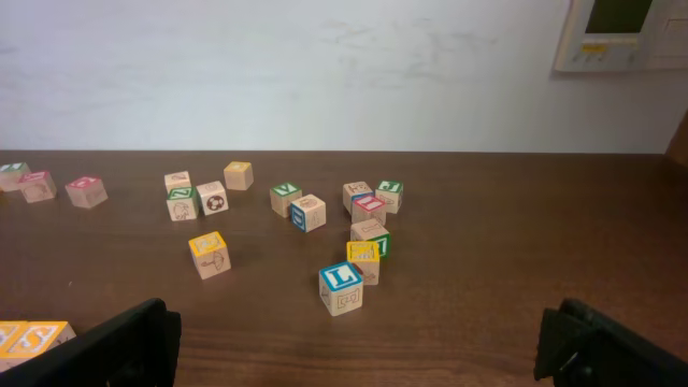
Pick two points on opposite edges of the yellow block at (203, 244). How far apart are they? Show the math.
Actual span ≈ 3.0 cm
Endpoints: (192, 248), (222, 238)
Apparent span = √((222 − 192)² + (248 − 238)²) = 32 px
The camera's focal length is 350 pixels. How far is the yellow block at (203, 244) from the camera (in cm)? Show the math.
Depth = focal length × actual span / apparent span = 350 × 3.0 / 32 = 32.8 cm
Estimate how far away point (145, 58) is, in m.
0.55
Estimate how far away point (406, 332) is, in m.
0.29
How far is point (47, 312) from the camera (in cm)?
30.6
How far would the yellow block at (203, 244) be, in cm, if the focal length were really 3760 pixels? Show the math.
Depth = focal length × actual span / apparent span = 3760 × 3.0 / 32 = 352.5 cm
